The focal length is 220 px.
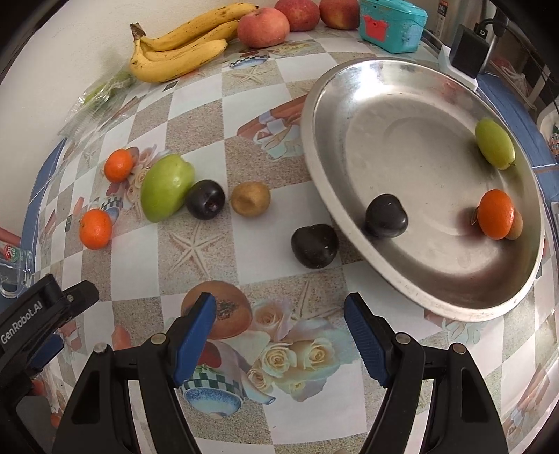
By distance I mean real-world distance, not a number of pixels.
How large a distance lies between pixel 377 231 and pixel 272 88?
172 millimetres

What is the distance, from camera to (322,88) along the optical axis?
12.8 cm

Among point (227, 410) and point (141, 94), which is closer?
point (227, 410)

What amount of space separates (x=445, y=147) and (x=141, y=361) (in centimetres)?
25.1

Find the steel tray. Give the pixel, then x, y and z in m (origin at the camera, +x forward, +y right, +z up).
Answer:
(437, 304), at (0.082, 0.080, -0.032)

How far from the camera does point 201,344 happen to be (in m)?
0.09

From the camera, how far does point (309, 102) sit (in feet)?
0.41

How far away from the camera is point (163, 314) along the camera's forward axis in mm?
139

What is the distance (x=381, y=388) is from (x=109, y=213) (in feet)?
0.95

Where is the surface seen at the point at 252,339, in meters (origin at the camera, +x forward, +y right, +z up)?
(0.125, -0.016, -0.063)

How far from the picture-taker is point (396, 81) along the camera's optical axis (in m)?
0.14

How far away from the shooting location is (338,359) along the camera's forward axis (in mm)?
114

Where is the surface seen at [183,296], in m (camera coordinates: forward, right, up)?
(0.140, -0.068, -0.041)

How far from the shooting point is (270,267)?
136mm

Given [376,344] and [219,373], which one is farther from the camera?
[219,373]

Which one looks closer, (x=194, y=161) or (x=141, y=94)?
(x=194, y=161)

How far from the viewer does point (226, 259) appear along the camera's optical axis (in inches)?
5.59

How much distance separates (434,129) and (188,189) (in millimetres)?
222
